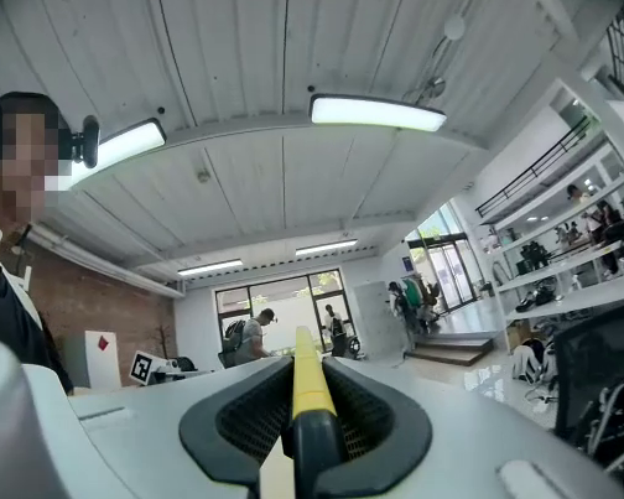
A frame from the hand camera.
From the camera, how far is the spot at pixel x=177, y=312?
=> 4.066 m.
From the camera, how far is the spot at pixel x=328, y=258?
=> 5.128 m.
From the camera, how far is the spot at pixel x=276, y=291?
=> 4.913 m.
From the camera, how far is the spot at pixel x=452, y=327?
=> 3.574 m.
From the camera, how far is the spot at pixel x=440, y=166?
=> 2.360 m.
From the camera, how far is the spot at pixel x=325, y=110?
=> 1.101 m.
